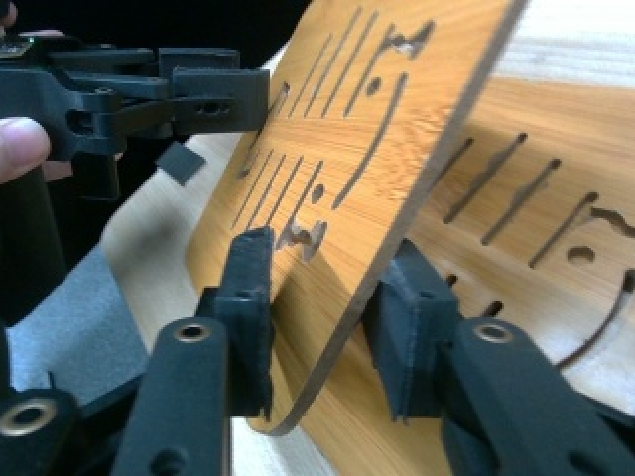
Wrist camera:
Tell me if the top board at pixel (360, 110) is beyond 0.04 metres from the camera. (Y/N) Y
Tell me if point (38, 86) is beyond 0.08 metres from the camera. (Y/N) Y
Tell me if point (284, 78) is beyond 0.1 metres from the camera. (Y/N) Y
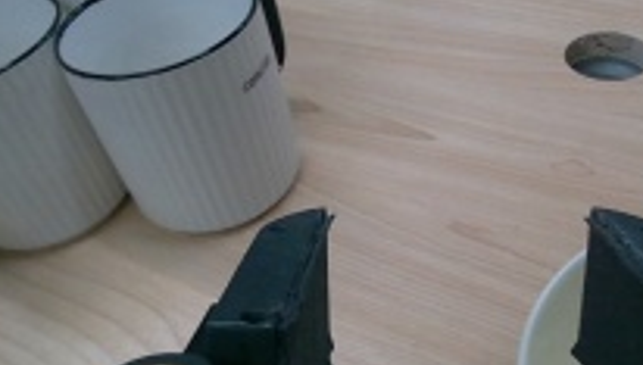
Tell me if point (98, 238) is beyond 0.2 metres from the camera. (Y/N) Y
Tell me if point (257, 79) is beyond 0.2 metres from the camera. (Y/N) Y
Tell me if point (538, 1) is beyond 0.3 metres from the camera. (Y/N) Y
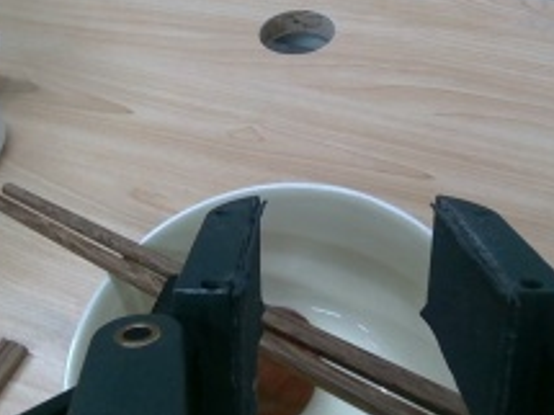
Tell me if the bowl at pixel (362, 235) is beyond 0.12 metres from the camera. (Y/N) Y
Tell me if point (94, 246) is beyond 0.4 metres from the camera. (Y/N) N
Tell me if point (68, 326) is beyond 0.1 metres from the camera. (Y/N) Y
